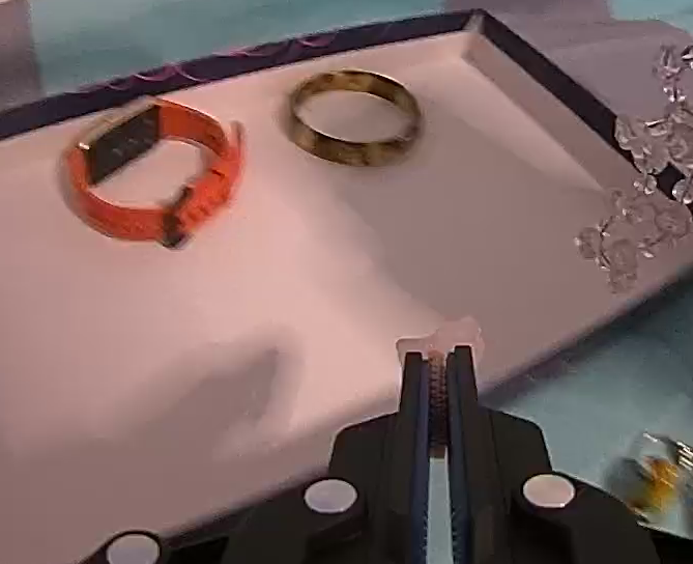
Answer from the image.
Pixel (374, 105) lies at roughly 30.0cm from the camera.
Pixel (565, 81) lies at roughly 28.5cm from the camera.
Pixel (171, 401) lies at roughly 19.5cm from the camera.
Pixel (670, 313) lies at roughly 23.3cm from the camera.
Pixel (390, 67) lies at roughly 31.3cm from the camera.
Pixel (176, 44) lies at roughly 31.5cm from the camera.
